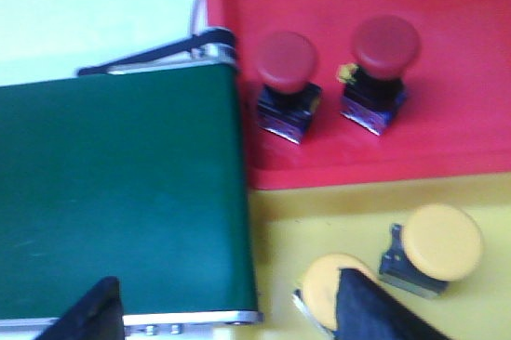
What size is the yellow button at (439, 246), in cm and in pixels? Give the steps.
Physical span ≈ 3.7 cm
Edges: (423, 271), (462, 211)
Span in the image = sqrt((462 - 423)^2 + (271 - 211)^2) = 72 px
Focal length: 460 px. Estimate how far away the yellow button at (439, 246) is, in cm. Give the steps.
Depth = focal length * physical span / span in the image = 460 * 3.7 / 72 = 23.6 cm
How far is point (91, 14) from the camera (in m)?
0.401
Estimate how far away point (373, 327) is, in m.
0.090
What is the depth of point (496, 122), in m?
0.329
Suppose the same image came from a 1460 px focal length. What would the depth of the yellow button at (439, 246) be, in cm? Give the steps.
Depth = focal length * physical span / span in the image = 1460 * 3.7 / 72 = 75.0 cm
